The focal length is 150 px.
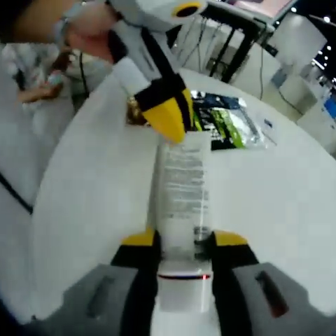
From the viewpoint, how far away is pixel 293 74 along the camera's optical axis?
5.478 ft

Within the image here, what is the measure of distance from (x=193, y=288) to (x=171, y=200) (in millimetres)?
95

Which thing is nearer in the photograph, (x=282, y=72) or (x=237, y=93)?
(x=237, y=93)

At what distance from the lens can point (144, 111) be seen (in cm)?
12.7

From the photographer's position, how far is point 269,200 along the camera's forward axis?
0.547 feet

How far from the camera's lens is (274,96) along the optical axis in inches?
78.54

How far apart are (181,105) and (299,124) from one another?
2825 millimetres

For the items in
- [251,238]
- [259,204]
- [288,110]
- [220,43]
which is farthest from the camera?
[288,110]

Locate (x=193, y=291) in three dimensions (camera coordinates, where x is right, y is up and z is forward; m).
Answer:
(0.021, -0.122, 0.104)

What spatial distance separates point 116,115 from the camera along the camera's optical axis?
176mm

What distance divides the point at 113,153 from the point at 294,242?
0.944ft

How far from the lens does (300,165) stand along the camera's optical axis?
0.729 ft

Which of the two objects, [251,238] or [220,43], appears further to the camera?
[220,43]

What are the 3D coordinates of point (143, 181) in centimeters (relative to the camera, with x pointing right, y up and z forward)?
(-2.4, -1.3, 14.7)

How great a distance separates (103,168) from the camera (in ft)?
0.468

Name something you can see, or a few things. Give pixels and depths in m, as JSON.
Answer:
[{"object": "white tube", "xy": [182, 192], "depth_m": 0.123}]

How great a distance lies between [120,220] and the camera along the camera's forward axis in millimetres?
125

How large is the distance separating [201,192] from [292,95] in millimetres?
3444
